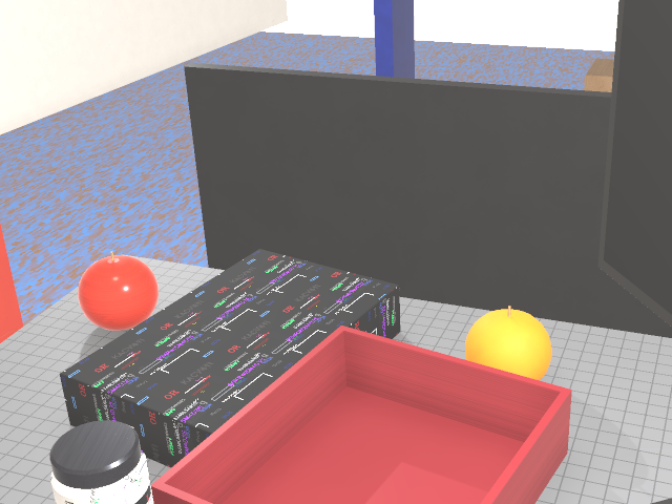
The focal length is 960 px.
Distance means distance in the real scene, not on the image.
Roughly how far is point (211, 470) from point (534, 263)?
0.61 m

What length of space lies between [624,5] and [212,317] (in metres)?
0.47

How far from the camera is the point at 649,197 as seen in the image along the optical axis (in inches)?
29.93

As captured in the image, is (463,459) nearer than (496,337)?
Yes

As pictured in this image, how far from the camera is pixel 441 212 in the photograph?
4.093ft

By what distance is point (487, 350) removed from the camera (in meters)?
0.86

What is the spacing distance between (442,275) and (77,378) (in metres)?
0.58

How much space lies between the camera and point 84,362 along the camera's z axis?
873 millimetres

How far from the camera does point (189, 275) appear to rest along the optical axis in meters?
1.15

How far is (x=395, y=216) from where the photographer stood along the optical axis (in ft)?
4.19

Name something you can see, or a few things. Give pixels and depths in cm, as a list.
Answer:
- jar [100,465]: 60.9 cm
- box [222,349]: 88.2 cm

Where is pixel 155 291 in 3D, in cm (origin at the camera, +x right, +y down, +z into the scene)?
(-19.2, 4.2, 102.6)

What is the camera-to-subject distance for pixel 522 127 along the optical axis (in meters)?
1.16

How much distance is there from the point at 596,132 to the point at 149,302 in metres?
0.55

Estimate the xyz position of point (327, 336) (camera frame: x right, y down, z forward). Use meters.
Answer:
(-0.008, 0.079, 0.892)

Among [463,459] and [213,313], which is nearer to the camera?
[463,459]

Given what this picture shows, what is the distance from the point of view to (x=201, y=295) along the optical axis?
3.208ft
